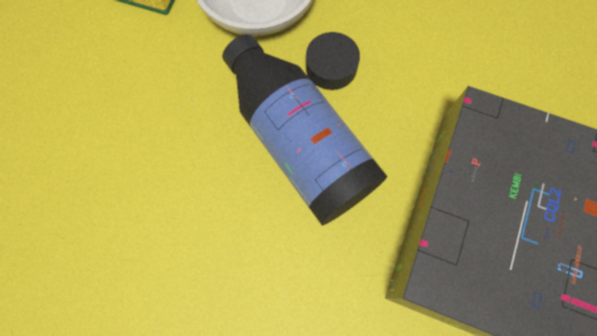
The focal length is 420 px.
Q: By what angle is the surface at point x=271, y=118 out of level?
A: Approximately 35 deg
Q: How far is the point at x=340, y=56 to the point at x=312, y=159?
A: Approximately 108 millimetres
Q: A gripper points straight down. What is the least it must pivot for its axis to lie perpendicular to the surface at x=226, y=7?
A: Approximately 30 deg
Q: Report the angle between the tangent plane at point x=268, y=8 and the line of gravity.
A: Approximately 90 deg
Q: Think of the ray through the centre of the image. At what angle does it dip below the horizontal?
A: Approximately 73 deg
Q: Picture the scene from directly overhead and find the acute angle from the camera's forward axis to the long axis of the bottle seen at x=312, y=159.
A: Approximately 35 deg
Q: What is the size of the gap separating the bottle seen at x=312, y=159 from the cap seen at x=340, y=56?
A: Approximately 12 millimetres
